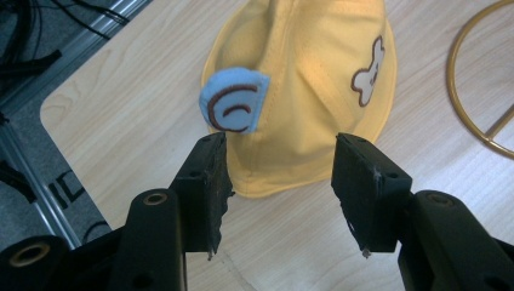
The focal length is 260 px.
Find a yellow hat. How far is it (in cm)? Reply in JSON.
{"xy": [298, 76], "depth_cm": 17.3}
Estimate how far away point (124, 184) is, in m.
0.285
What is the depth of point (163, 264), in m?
0.051
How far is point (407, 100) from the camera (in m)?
0.252
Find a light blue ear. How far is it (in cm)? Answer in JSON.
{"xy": [234, 90], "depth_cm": 14.2}
